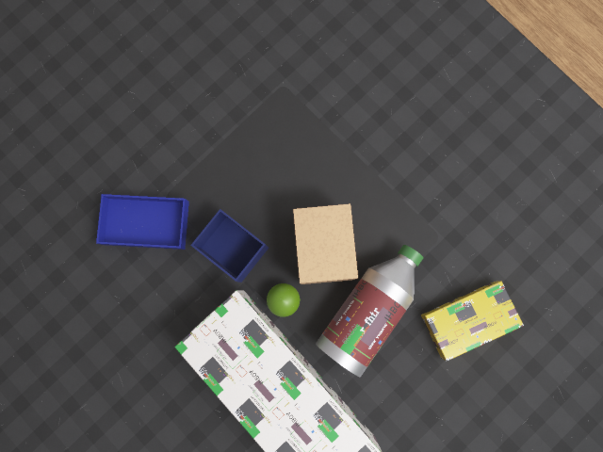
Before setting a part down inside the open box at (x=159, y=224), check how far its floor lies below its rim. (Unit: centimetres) 2.0 cm
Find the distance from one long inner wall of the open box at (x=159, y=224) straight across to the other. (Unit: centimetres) 6.1 cm
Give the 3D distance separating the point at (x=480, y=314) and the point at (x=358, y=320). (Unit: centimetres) 16.1 cm
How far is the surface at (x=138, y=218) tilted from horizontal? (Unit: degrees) 0 deg
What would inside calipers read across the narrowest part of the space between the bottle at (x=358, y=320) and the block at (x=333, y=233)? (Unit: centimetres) 0.6 cm
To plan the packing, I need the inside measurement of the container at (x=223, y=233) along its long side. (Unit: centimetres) 6.9 cm
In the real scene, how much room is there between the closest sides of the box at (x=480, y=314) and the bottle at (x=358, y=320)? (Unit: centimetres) 2.5 cm
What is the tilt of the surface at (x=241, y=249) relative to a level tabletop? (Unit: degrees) 0 deg
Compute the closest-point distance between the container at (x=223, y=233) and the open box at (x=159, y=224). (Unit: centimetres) 1.9 cm
